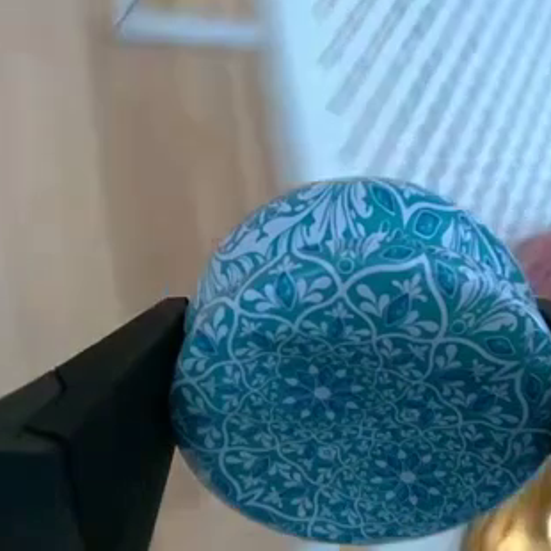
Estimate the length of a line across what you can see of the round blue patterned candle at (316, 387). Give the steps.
True size ≈ 5.7 cm
Endpoints: (183, 454), (526, 283)
Size in pixels = √((526 − 183)² + (454 − 283)²) = 383 px
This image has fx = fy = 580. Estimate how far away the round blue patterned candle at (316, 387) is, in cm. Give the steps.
Distance = focal length × true size / size in pixels = 580 × 5.7 / 383 = 8.6 cm
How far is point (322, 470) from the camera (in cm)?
8.7
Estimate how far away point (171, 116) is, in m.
0.31
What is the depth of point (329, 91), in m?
0.18
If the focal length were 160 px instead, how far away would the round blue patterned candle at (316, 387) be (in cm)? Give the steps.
Distance = focal length × true size / size in pixels = 160 × 5.7 / 383 = 2.4 cm
